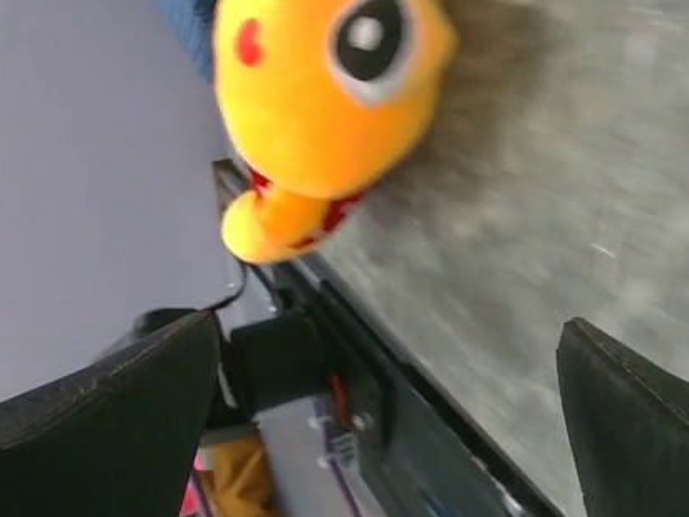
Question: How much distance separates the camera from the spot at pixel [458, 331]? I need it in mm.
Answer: Approx. 311 millimeters.

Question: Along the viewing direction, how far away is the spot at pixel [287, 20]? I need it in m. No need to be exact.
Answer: Approx. 0.22 meters.

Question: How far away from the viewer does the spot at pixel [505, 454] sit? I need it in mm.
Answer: Approx. 295 millimeters.

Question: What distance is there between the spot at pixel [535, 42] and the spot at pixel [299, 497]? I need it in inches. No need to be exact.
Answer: Approx. 24 inches.

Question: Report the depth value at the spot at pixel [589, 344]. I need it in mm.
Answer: Approx. 121 millimeters.

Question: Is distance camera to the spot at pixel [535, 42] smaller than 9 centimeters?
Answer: No.

